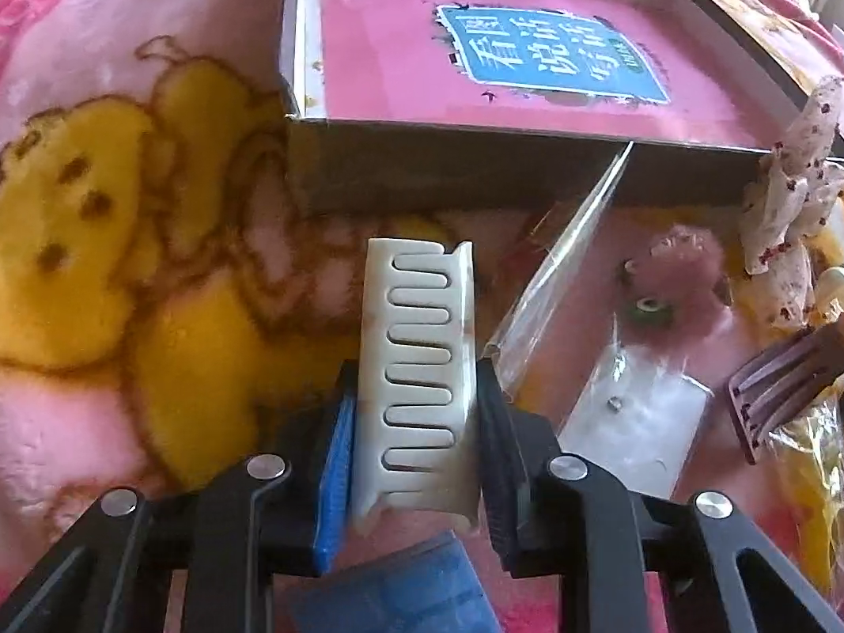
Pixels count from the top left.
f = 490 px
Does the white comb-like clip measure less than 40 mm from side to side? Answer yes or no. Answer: yes
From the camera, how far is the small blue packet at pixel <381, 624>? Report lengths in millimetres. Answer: 82 mm
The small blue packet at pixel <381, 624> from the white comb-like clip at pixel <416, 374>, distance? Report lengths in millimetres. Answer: 57 mm
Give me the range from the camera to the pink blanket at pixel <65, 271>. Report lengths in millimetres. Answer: 127 mm
